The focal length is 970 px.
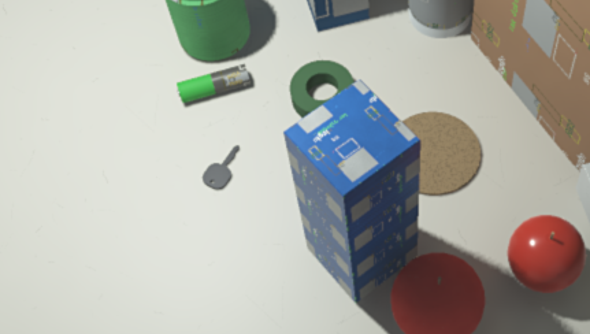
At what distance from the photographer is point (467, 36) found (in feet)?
3.23

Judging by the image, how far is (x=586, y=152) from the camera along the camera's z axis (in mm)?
860

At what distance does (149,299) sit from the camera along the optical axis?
876mm

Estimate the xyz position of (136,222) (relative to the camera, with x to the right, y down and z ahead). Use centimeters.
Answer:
(-14.6, 5.1, 91.5)

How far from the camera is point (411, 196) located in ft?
2.48

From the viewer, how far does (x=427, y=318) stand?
2.538ft

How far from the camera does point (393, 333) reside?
0.84 meters

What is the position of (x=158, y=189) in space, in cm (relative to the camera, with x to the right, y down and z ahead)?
(-12.9, 2.1, 93.0)

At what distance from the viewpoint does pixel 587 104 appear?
81.4 centimetres

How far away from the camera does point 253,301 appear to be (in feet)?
2.84

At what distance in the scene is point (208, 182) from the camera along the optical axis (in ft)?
3.03
